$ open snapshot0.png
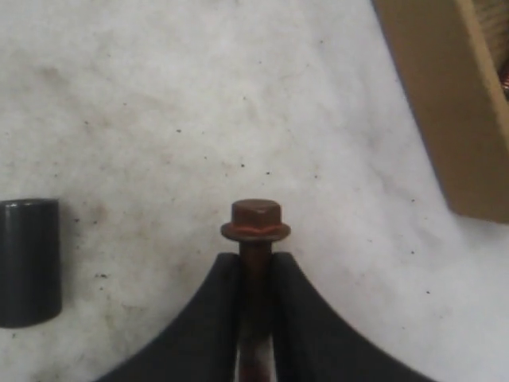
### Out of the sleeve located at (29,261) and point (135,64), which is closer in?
Should be the sleeve located at (29,261).

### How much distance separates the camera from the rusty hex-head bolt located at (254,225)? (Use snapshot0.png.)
10.7 centimetres or so.

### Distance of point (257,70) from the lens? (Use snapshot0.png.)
It's roughly 14.2 centimetres from the lens.

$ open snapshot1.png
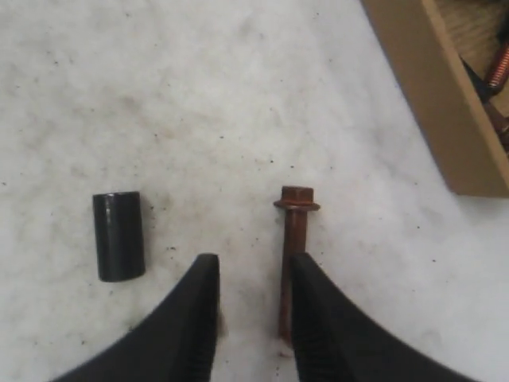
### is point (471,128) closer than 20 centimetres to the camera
Yes.

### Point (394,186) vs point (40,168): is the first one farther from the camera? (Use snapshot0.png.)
Yes.

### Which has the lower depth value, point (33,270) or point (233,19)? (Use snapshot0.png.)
Point (33,270).

